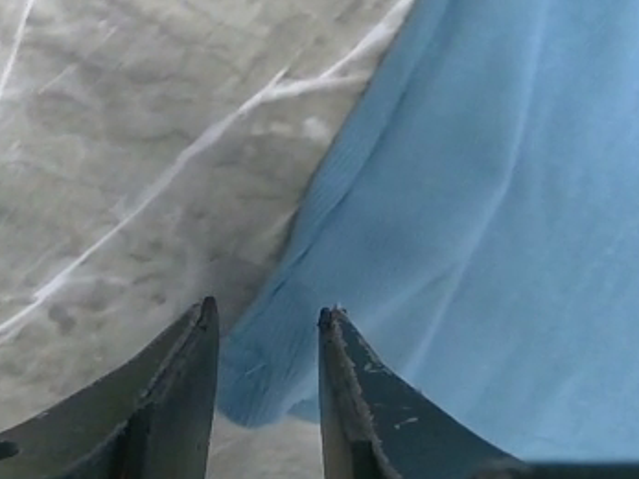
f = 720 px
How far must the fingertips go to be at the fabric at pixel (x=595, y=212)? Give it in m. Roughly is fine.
about 0.13 m
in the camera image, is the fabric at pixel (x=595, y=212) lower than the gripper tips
no
